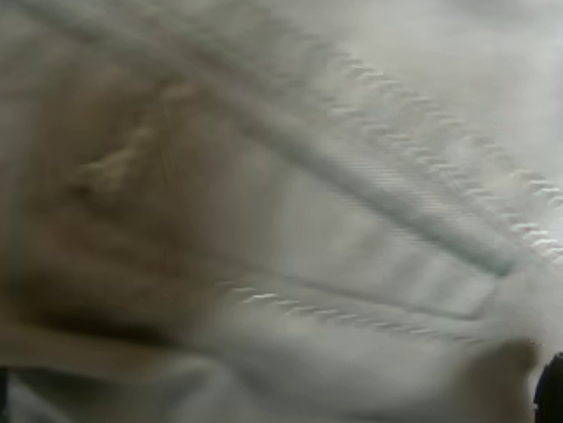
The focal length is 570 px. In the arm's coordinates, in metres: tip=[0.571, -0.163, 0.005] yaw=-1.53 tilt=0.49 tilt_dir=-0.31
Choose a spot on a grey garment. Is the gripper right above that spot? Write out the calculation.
Grey garment: at (229, 137)
Where the gripper would land: (256, 349)
Offset right in the image ≈ -0.005 m
Offset up in the image ≈ 0.040 m
Image right, in the arm's axes = (cos(yaw), sin(yaw)) = (cos(-1.53), sin(-1.53)) = (0.041, -0.999)
Image up, in the arm's axes = (-sin(yaw), cos(yaw)) = (0.999, 0.041)
Move = offset right × image right + offset up × image up = -0.005 × (0.041, -0.999) + 0.040 × (0.999, 0.041) = (0.040, 0.007) m
Target = tip + move = (0.571, -0.163) + (0.040, 0.007) = (0.611, -0.156) m
Distance to move = √(0.040² + 0.007²) = 0.041 m
Lined up (within 0.02 m)? 0.041 ≥ 0.02, so no
